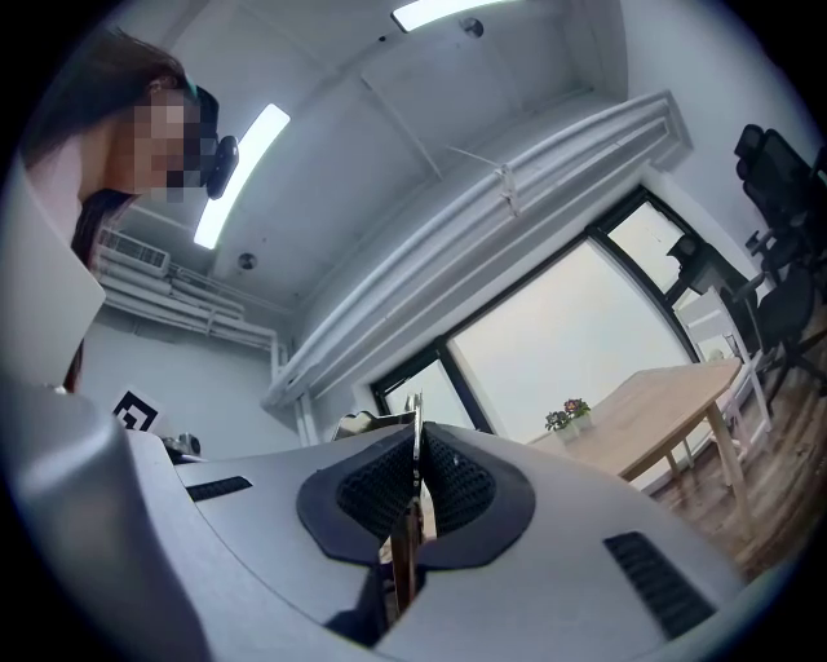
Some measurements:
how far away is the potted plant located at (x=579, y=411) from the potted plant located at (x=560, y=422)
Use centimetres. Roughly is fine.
10 cm
